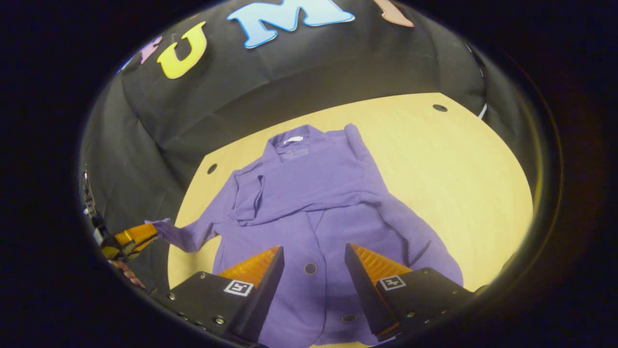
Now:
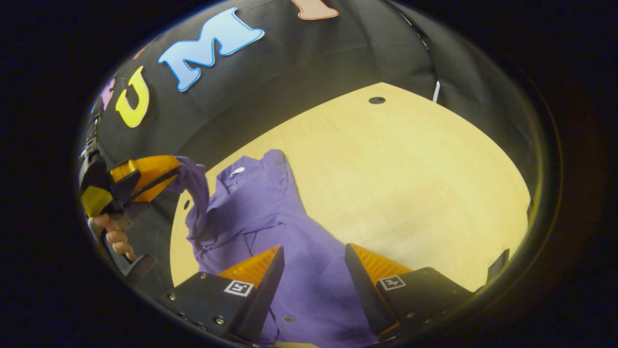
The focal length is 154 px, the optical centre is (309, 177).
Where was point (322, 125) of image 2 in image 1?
[392, 116]
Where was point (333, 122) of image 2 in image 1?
[403, 115]
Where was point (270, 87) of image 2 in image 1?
[345, 67]
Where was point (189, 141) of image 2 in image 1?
[235, 102]
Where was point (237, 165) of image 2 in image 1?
[294, 133]
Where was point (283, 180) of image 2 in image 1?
[365, 157]
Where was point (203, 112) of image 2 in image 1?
[265, 73]
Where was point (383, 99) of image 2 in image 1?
[445, 109]
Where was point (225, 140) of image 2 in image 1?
[279, 108]
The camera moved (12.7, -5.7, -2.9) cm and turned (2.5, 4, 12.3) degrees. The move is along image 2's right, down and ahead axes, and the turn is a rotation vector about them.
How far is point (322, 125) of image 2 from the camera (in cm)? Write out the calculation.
Same point in image 1: (392, 116)
Lens distortion: too large to triangulate
Estimated depth ~ 40.8 cm
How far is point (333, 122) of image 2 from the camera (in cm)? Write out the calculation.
Same point in image 1: (403, 115)
Lens distortion: too large to triangulate
Estimated depth ~ 39.9 cm
